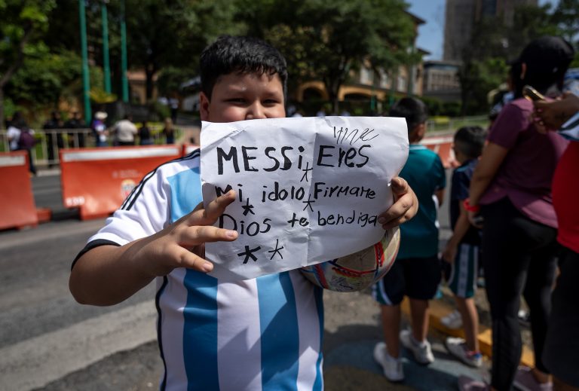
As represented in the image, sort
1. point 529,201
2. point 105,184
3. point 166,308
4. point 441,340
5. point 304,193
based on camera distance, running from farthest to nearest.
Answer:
point 105,184
point 441,340
point 529,201
point 166,308
point 304,193

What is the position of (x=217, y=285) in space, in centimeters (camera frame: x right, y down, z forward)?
(-22, 28, 118)

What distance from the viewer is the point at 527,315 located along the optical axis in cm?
331

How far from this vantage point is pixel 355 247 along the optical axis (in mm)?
1087

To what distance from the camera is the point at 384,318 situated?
8.32ft

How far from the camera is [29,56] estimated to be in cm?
2141

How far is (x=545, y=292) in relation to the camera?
7.33 feet

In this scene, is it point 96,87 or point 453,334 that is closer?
point 453,334

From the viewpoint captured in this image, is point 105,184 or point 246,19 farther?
point 246,19

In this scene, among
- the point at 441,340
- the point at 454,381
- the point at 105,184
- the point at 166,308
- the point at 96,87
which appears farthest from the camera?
the point at 96,87

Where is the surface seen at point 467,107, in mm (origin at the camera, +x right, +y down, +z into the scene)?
(19076, -9437, 41062)

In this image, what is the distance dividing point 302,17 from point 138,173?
21088 mm

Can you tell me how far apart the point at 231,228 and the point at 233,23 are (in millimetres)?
28523

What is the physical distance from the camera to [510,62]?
2469mm

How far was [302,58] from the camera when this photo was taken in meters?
24.9

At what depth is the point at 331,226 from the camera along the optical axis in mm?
1051

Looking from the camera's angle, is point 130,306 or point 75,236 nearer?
point 130,306

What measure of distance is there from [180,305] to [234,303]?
0.57 ft

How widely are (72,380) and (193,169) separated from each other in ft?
6.74

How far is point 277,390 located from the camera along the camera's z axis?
120 cm

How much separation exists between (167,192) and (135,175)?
265 inches

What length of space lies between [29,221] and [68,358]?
4.37 metres

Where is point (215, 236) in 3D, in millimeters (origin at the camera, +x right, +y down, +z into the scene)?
(-166, 92, 868)
